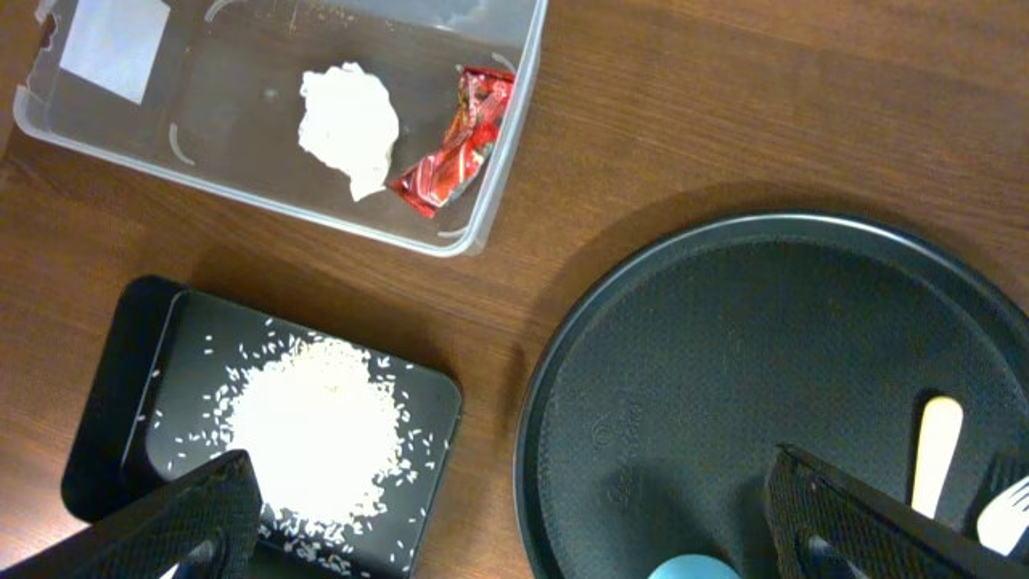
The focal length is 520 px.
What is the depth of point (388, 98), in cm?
39.2
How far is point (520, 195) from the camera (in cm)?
39.9
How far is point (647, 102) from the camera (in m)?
0.393
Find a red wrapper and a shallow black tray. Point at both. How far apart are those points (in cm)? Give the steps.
Red wrapper: at (434, 182), depth: about 37.6 cm
Shallow black tray: at (780, 328), depth: about 36.7 cm
Offset in the image plane: about 26.7 cm
Depth offset = 37.6 - 36.7 = 0.9 cm
Straight-line distance = sqrt(offset in the image plane^2 + depth offset^2) = sqrt(26.7^2 + 0.9^2) = 26.7 cm
